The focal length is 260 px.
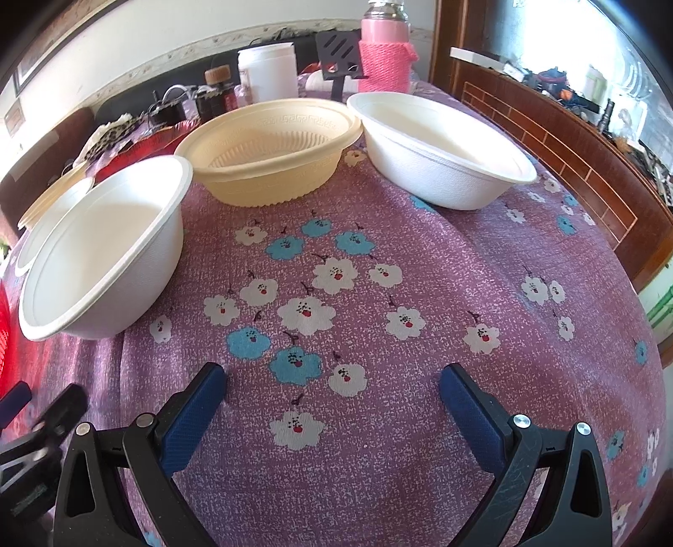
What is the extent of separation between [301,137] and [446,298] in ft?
0.641

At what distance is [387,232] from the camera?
0.161m

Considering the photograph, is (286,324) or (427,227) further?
(427,227)

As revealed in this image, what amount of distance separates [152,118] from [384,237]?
15.34 inches

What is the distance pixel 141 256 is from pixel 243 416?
84 millimetres

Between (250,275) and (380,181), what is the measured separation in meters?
0.109

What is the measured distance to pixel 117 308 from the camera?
0.091 m

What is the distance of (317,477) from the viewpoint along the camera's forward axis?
0.087 meters

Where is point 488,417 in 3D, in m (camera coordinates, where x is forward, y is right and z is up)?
(0.066, 0.051, -0.042)

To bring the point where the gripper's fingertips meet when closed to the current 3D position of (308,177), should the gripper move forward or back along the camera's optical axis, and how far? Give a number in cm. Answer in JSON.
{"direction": "forward", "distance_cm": 2.4}

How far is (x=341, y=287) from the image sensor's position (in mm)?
139

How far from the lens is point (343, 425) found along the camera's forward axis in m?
0.100

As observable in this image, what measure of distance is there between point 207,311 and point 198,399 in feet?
0.198

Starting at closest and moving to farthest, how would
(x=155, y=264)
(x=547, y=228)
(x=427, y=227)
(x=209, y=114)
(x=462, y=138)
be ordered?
(x=155, y=264)
(x=427, y=227)
(x=547, y=228)
(x=462, y=138)
(x=209, y=114)

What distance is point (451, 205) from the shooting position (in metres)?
0.156

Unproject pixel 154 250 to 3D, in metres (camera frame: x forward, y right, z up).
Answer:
(0.098, -0.082, 0.018)

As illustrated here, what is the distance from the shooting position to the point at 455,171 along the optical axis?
12.2 centimetres

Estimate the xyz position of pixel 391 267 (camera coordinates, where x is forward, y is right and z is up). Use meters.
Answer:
(0.146, 0.034, 0.013)

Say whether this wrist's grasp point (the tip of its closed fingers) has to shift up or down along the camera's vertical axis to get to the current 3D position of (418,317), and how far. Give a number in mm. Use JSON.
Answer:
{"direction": "up", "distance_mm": 22}

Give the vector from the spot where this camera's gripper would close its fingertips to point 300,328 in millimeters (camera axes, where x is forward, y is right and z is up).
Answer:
(-4, -17, 17)

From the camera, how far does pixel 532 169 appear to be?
0.132m

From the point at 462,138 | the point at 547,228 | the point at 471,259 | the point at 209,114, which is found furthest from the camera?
the point at 209,114

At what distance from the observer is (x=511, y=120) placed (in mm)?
631

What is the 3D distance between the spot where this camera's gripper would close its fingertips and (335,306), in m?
0.029

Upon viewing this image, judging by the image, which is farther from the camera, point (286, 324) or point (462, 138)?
point (462, 138)

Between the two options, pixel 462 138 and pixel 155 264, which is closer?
pixel 155 264

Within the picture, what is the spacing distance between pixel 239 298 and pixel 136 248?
64mm
